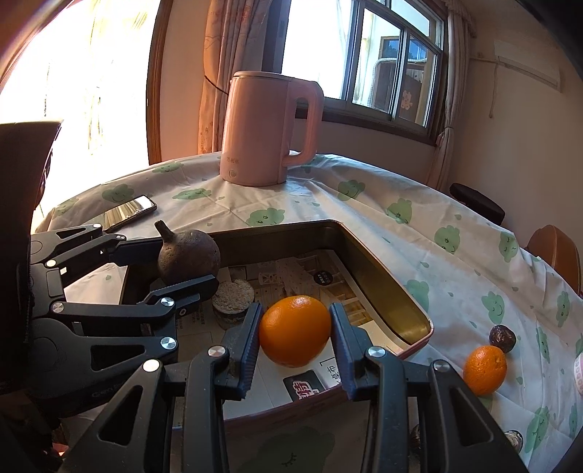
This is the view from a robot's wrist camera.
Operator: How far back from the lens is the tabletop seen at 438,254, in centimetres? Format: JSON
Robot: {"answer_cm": 27.7}
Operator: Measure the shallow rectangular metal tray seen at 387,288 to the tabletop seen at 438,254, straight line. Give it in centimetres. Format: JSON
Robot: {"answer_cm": 17.0}
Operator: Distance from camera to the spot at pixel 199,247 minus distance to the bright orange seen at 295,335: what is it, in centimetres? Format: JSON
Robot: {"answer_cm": 4.6}
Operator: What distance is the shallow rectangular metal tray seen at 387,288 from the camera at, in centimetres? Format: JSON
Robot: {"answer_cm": 17.3}
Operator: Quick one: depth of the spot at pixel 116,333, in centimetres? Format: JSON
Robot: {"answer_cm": 7.7}
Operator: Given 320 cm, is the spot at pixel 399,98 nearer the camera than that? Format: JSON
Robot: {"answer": true}
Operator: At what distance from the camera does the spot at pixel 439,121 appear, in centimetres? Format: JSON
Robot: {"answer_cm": 157.4}
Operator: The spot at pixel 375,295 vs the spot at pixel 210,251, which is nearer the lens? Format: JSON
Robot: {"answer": "spot at pixel 210,251"}
